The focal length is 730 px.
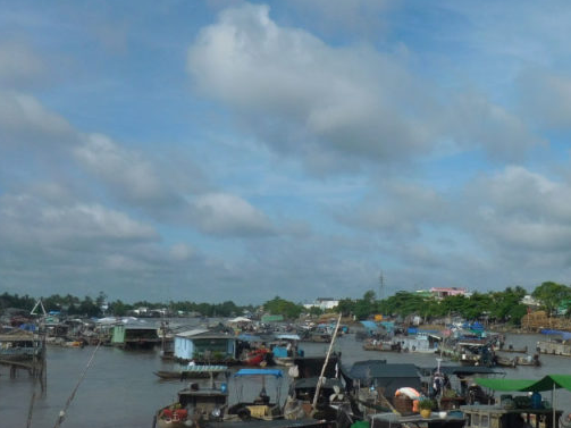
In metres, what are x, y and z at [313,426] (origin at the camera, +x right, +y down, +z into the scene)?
(0.63, 4.66, 15.64)

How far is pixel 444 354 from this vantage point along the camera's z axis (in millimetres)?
70905

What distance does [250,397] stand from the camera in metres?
41.5

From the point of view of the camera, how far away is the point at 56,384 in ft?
156

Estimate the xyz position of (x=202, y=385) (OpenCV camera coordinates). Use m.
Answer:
(-4.91, 10.45, 44.26)

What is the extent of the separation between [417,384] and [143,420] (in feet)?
39.2

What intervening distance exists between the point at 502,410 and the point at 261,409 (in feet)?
40.5

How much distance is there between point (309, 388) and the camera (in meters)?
30.2

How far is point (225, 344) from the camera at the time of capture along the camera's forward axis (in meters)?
64.0

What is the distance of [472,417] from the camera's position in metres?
18.4

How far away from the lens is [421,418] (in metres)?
13.7

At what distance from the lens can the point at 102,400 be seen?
3905 centimetres

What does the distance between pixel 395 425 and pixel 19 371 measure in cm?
4519

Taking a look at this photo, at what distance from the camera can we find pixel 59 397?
1581 inches

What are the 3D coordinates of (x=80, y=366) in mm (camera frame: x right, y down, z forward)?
(-16946, 12896, 62660)

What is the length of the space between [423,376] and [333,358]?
473 centimetres
